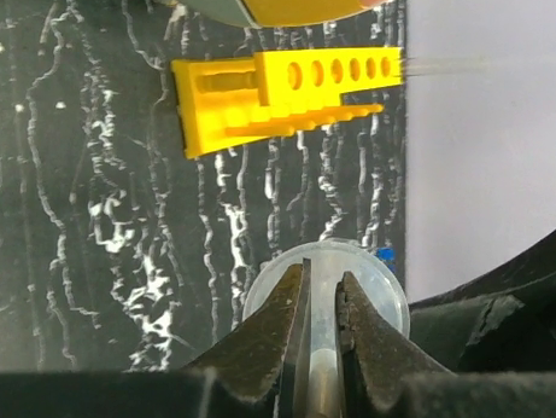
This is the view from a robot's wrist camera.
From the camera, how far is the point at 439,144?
Somewhere near 79.6 cm.

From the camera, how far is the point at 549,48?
Somewhere near 69.1 cm.

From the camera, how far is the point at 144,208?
Somewhere near 41.3 cm.

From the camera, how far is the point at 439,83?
Somewhere near 78.6 cm.

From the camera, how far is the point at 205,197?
Somewhere near 46.4 cm.

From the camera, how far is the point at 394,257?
Somewhere near 78.8 cm.

